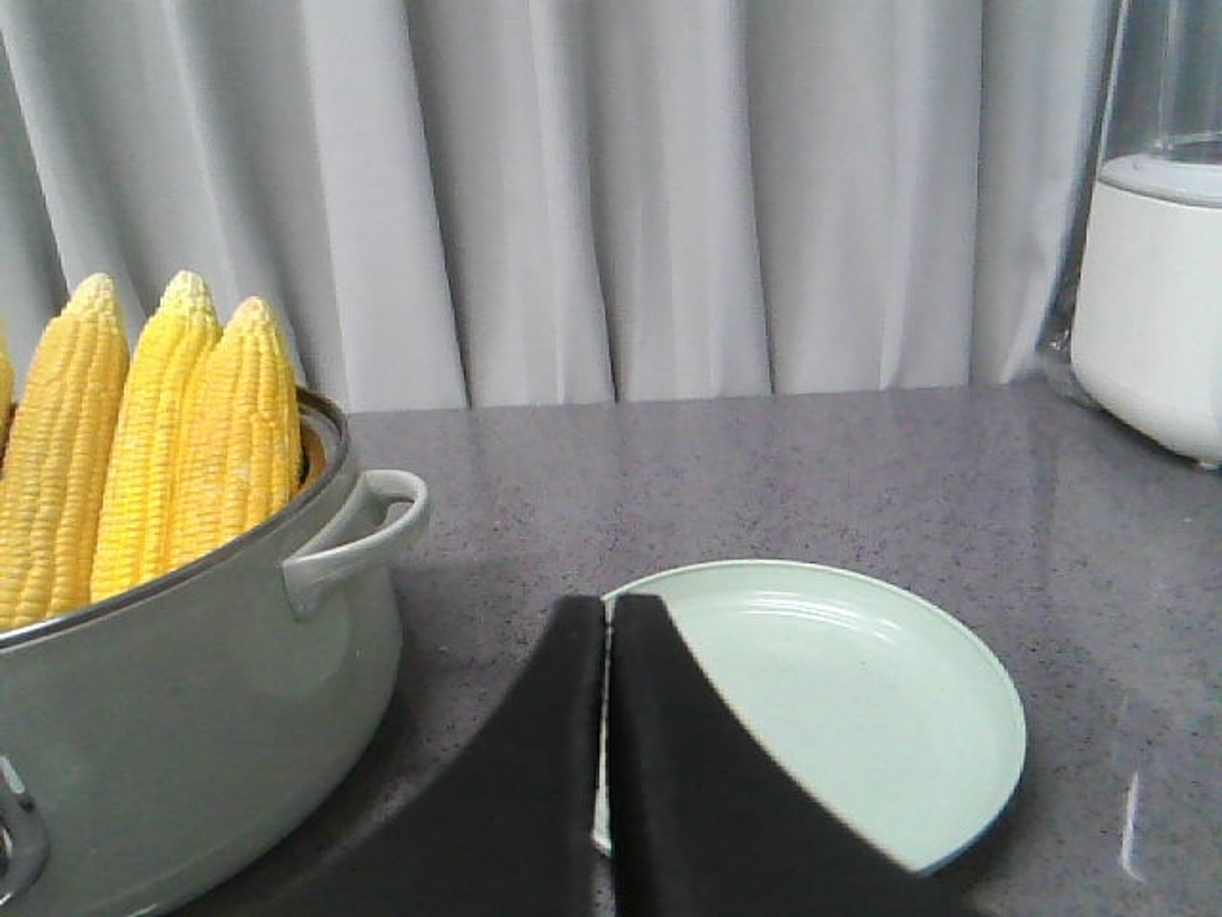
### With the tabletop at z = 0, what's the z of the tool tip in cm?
20.6

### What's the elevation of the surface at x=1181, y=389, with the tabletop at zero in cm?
5.8

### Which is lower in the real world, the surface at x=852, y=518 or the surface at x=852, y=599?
surface at x=852, y=518

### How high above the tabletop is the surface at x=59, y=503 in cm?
11.6

